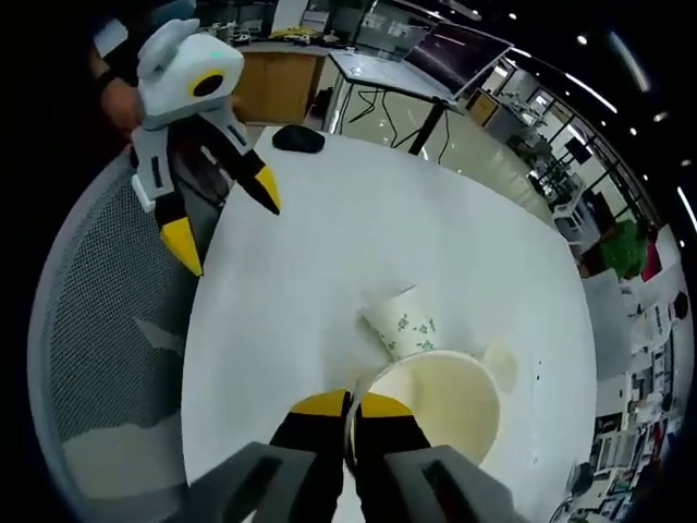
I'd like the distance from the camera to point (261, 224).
11.4 inches
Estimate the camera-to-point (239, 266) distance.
10.1 inches
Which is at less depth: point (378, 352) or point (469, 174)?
point (378, 352)
